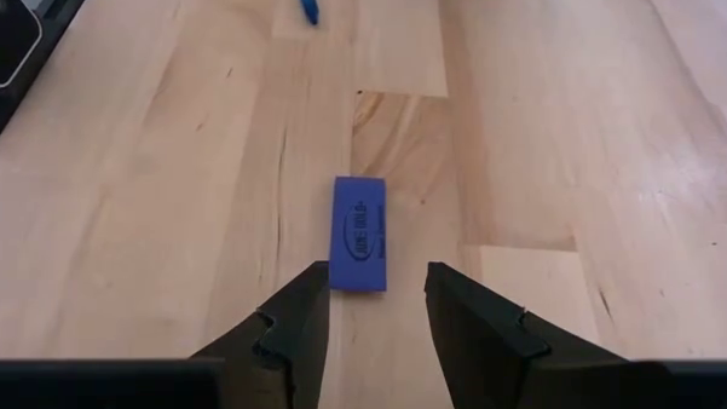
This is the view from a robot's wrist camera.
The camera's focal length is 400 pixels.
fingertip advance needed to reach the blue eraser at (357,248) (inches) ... 1.3
